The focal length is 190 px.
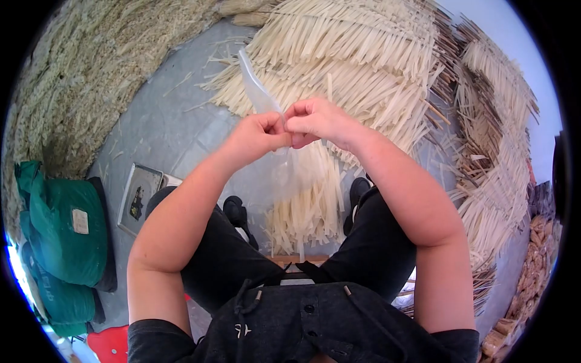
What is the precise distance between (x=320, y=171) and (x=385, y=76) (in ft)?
1.833

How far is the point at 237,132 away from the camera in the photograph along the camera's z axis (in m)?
0.259

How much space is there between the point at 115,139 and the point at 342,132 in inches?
54.47

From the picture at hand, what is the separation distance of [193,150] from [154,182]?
24.5cm

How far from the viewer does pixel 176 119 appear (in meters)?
0.861

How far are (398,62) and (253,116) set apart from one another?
2.730 feet

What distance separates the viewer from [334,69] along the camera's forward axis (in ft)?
2.424

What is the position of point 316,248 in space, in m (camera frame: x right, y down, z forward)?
(0.129, 0.282, 0.707)

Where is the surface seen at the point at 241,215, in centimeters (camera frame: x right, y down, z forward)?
(-15.8, 13.9, 66.4)

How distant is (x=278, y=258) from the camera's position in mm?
664

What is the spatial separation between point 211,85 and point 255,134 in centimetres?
87.2

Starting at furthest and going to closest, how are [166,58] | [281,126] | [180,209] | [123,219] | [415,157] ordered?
[166,58]
[415,157]
[123,219]
[281,126]
[180,209]

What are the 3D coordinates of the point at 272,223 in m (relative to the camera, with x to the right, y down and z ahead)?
(-0.046, 0.175, 0.707)

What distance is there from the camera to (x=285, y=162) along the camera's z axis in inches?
28.96

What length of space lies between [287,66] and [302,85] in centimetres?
12.8

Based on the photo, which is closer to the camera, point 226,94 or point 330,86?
point 330,86

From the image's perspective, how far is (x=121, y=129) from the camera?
2.807 ft

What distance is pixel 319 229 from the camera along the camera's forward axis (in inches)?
27.39

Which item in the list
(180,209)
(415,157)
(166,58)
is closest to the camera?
(180,209)

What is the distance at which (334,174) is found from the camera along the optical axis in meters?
0.748

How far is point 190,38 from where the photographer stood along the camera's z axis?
3.386 feet

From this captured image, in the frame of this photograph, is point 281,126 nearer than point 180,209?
No
